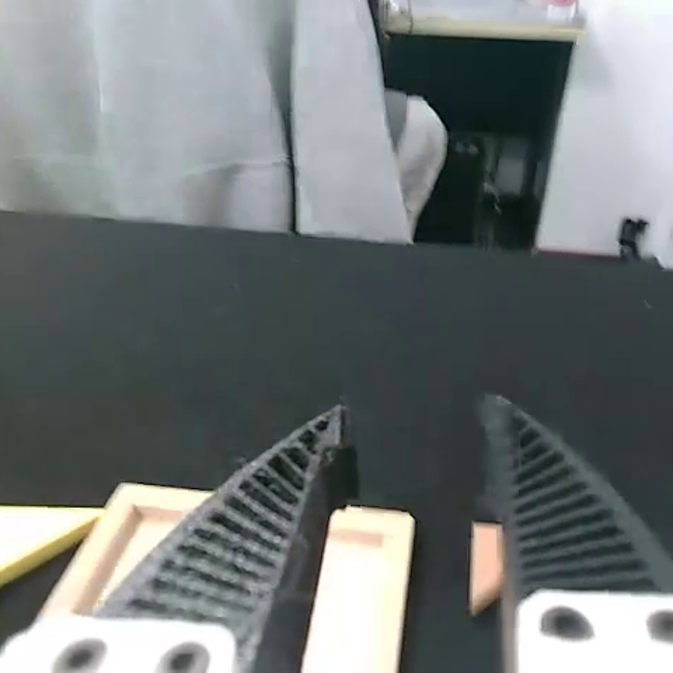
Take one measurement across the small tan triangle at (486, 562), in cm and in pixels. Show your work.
Real size ≈ 3.3 cm
Edges: (485, 608), (488, 524)
Apparent size = sqrt((488 - 485)^2 + (608 - 524)^2) = 84 px
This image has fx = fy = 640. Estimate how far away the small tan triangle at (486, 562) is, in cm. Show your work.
Depth = focal length * real size / apparent size = 640 * 3.3 / 84 = 25.1 cm
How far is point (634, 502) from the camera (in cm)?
26.8
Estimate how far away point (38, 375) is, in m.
0.351
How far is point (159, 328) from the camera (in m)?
0.384
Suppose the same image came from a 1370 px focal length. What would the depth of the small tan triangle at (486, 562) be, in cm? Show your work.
Depth = focal length * real size / apparent size = 1370 * 3.3 / 84 = 53.8 cm
